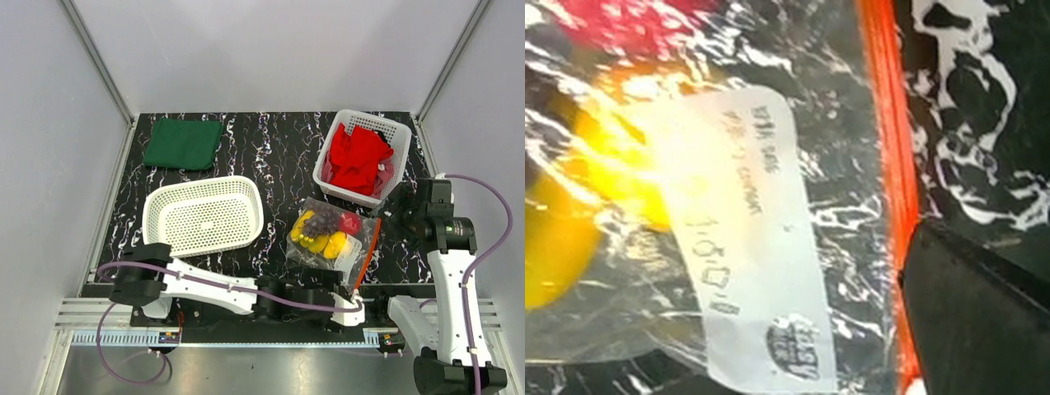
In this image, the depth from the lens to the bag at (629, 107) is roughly 11.1 in.
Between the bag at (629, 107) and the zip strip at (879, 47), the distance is 3.6 in.
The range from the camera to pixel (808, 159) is 11.5 in.
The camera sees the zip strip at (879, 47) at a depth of 11.0 in.
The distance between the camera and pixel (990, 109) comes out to 12.4 in.
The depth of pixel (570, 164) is 11.7 in.
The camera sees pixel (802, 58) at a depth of 11.2 in.
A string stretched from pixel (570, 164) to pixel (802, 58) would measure 3.8 in.
